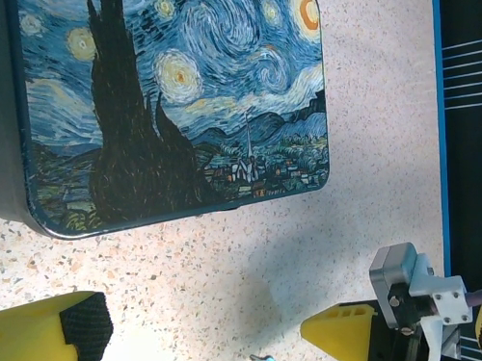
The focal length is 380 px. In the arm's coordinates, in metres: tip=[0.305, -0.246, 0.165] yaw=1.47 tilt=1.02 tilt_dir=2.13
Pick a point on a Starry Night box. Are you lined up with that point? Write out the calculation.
Starry Night box: at (151, 74)
Spot straight below the gripper: (54, 256)
Gap right in the picture ≈ 0.006 m
Gap up in the picture ≈ 0.079 m
Picture right, in the arm's axes = (cos(yaw), sin(yaw)) = (cos(1.47), sin(1.47)) = (0.101, 0.995)
Picture up, in the arm's axes = (-sin(yaw), cos(yaw)) = (-0.995, 0.101)
Move = gap right * picture right + gap up * picture up = 0.006 * (0.101, 0.995) + 0.079 * (-0.995, 0.101) = (-0.078, 0.014) m
Goal = tip + move = (0.305, -0.246) + (-0.078, 0.014) = (0.227, -0.232) m
Length of the move = sqrt((-0.078)^2 + 0.014^2) = 0.079 m
Lined up (within 0.02 m)? 0.079 >= 0.02, so no
